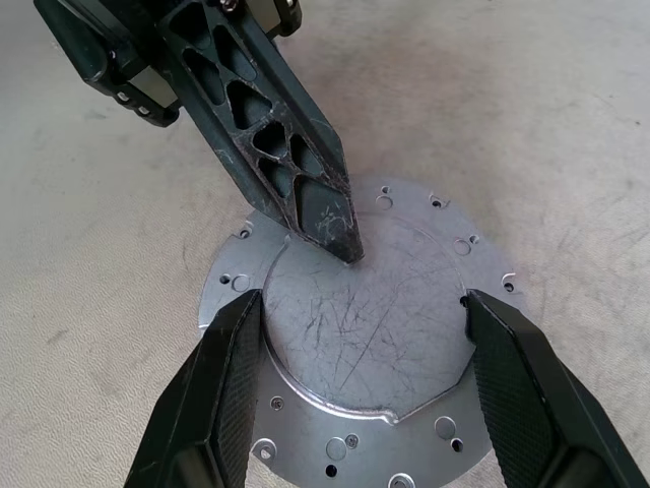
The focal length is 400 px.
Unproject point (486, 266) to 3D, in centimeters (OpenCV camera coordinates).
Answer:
(4.6, 0.6, 10.9)

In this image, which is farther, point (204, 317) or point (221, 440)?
point (204, 317)

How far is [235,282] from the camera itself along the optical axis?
0.11 meters

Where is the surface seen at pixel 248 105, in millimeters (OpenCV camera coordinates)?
(-17, -34, 98)

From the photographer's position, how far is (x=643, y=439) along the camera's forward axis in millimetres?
116

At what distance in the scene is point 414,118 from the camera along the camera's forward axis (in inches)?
6.61

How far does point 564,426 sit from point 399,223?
0.207ft

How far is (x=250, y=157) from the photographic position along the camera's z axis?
101mm

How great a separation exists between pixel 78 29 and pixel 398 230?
0.313 ft

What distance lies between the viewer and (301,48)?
18.4 cm

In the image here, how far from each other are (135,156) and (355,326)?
5.62 inches

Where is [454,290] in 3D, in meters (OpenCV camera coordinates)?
(0.036, 0.012, 0.104)

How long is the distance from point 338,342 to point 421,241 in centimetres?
3.6

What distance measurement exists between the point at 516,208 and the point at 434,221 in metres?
0.05

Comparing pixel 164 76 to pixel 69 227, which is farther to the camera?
pixel 69 227

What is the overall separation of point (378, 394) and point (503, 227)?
0.280 feet

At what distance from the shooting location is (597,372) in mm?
125

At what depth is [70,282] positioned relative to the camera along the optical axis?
0.528ft

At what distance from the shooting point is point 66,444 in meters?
0.14

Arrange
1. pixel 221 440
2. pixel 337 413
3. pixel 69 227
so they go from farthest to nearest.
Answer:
pixel 69 227 → pixel 337 413 → pixel 221 440

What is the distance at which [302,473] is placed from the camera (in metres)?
0.09

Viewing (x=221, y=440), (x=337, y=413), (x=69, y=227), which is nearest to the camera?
(x=221, y=440)

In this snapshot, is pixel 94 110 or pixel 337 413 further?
pixel 94 110
